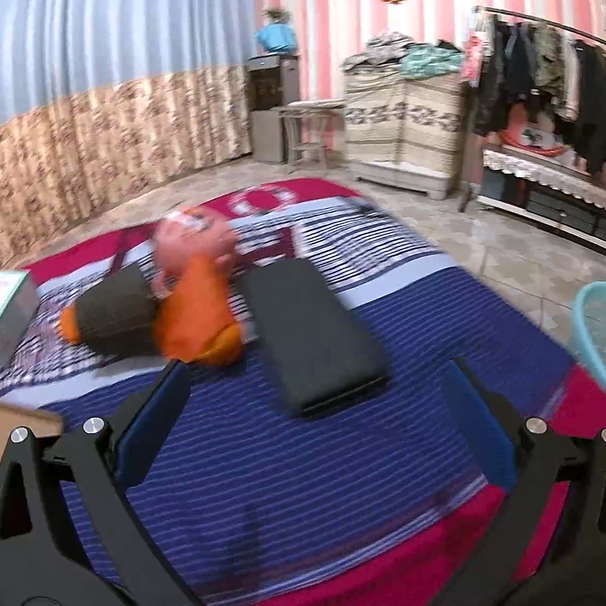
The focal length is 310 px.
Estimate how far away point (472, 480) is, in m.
0.134
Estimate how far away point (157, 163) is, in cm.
218.8
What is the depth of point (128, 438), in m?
0.060
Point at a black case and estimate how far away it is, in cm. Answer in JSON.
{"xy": [323, 357], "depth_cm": 20.8}
